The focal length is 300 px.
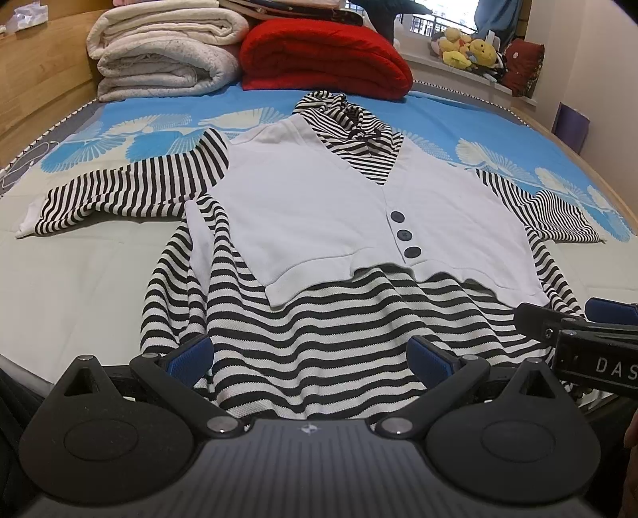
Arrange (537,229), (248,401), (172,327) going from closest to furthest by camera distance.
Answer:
(248,401), (172,327), (537,229)

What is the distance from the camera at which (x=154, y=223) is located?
0.340 meters

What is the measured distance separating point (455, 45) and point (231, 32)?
1.229m

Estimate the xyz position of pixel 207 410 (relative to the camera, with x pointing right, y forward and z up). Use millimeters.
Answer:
(-26, 64, -36)

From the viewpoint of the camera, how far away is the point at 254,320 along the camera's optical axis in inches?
9.07

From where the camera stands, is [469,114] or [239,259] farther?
[469,114]

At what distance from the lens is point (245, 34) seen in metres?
0.734

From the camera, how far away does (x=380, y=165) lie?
0.498 metres

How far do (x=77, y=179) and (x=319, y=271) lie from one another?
462 mm

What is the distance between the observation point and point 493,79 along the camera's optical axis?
3.766ft

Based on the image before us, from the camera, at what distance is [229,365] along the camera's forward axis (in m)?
0.196

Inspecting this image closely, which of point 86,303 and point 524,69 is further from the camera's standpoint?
point 524,69

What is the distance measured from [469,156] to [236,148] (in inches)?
20.63

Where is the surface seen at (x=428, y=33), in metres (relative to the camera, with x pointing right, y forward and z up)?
(0.882, 1.601, 1.758)

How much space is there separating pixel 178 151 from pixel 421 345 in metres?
0.529

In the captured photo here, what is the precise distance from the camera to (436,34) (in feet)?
4.833

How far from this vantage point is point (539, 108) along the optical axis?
1.150m

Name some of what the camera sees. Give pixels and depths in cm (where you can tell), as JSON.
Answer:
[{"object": "blue patterned sheet", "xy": [459, 120], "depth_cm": 82.7}, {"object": "red blanket", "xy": [327, 56], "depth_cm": 74.6}, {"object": "striped bottom hem", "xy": [319, 351], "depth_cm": 22.9}, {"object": "wooden headboard", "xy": [40, 72]}]
